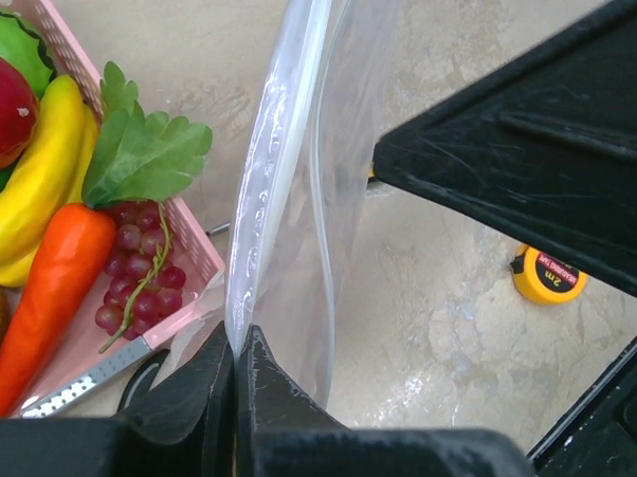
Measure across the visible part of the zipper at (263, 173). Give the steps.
Physical span ~ 1.4 cm
Edge pixels: (243, 169), (293, 181)
Span in pixels = sqrt((293 - 243)**2 + (181 - 169)**2) = 51 px
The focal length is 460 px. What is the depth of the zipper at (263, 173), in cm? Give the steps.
Distance = focal length * physical span / span in pixels = 460 * 1.4 / 51 = 12.6 cm
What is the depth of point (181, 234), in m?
0.321
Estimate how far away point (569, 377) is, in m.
0.385
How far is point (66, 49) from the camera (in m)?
0.319
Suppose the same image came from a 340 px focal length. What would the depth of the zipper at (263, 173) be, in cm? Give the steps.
Distance = focal length * physical span / span in pixels = 340 * 1.4 / 51 = 9.3 cm
